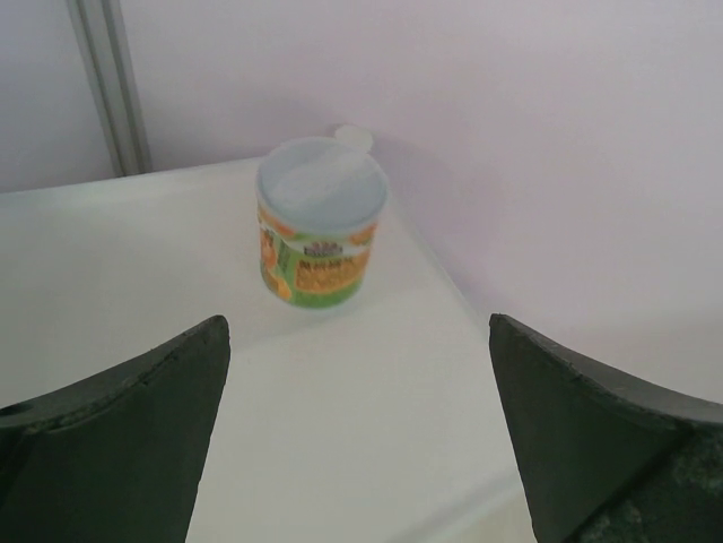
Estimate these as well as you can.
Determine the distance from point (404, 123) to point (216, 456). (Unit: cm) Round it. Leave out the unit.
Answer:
30
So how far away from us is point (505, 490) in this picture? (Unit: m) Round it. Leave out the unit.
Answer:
0.25
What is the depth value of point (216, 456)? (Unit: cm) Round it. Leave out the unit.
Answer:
23
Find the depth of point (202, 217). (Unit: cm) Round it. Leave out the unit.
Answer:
32
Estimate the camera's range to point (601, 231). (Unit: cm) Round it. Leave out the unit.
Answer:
40
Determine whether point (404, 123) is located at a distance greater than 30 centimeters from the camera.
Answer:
yes
